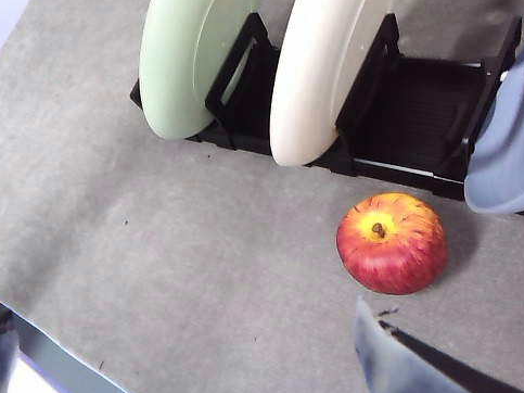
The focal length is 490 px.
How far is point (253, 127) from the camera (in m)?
0.510
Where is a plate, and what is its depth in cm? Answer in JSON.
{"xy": [197, 13], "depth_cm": 39.6}
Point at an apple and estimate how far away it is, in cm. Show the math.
Position in the image: (391, 237)
Endpoints: (375, 195), (408, 293)
Span in pixels = √((408 − 375)² + (293 − 195)²) = 103 px
True span ≈ 7.3 cm
Distance = focal length × true span ÷ span in pixels = 490 × 7.3 ÷ 103 = 34.7 cm
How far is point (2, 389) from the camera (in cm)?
12.1
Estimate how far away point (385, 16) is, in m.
0.390
